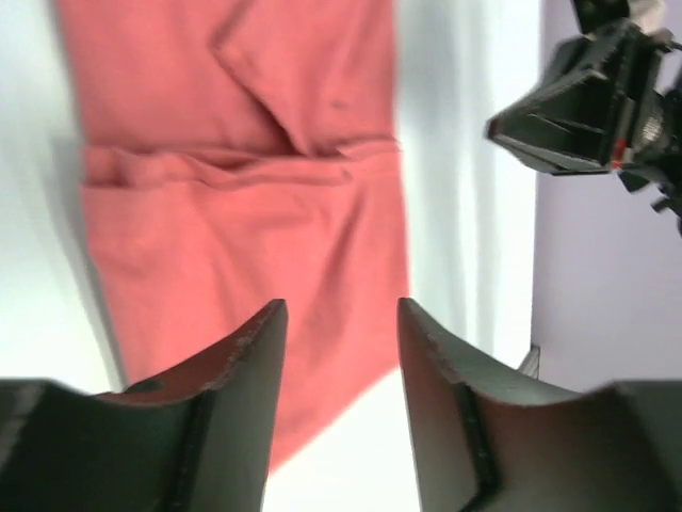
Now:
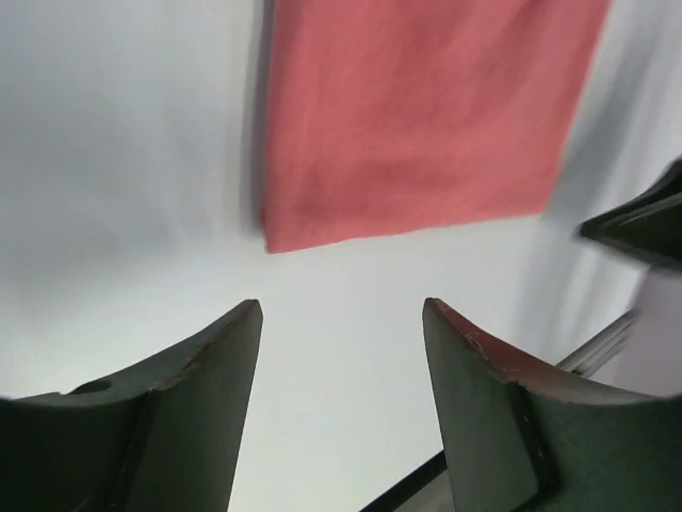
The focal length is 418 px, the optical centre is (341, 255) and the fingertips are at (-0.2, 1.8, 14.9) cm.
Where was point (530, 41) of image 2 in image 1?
[343, 291]
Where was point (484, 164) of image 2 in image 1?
[337, 379]
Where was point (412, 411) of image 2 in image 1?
out of view
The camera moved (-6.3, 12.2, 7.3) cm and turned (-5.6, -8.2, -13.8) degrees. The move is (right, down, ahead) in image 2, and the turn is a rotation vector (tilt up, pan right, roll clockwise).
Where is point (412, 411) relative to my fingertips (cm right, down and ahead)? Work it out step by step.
Match in image 1: out of view, so can't triangulate
Estimated depth ≈ 33.2 cm
Right of the camera = (x − centre x) × depth ÷ focal length = (412 − 341) × 33.2 ÷ 418 = 5.6 cm
Down from the camera = (y − centre y) × depth ÷ focal length = (411 − 255) × 33.2 ÷ 418 = 12.4 cm
Offset = (right, down, depth) − fingertips = (5.6, 12.4, 33.2) − (-0.2, 1.8, 14.9) = (5.8, 10.6, 18.3) cm
Between the fingers? no
